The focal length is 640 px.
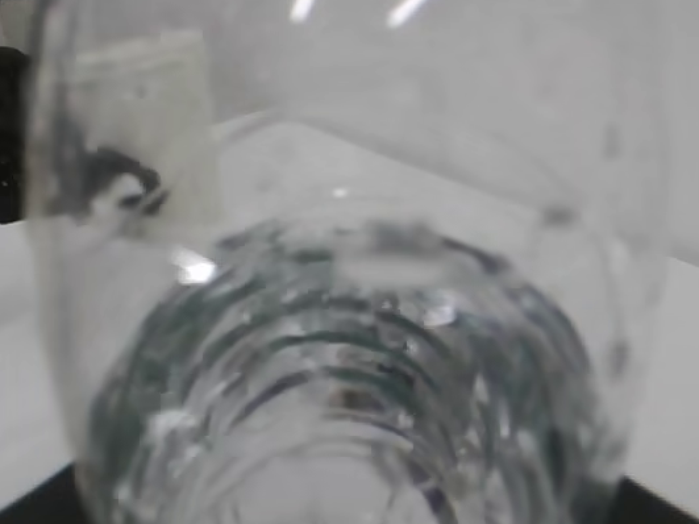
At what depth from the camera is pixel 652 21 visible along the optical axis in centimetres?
47.1

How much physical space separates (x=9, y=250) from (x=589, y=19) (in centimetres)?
55.4

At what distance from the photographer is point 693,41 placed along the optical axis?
18.04 inches

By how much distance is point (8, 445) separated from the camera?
409 mm

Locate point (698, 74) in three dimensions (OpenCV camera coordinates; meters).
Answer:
(0.248, -0.134, 0.466)

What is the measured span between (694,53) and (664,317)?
7.45 inches

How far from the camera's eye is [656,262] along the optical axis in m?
0.540

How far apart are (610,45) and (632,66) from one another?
0.023 m

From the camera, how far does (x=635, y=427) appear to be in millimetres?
396

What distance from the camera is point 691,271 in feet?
1.743

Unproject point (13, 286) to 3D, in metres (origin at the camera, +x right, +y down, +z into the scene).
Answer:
(-0.295, 0.021, 0.564)

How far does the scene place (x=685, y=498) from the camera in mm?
355

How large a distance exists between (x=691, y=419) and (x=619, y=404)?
0.040 m

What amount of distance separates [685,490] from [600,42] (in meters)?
0.324

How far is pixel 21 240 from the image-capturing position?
2.088 feet

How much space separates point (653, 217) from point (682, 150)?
6.3 cm

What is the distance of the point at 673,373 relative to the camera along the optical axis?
434 millimetres

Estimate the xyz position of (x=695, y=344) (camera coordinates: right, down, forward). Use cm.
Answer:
(23.8, 5.6, 45.6)
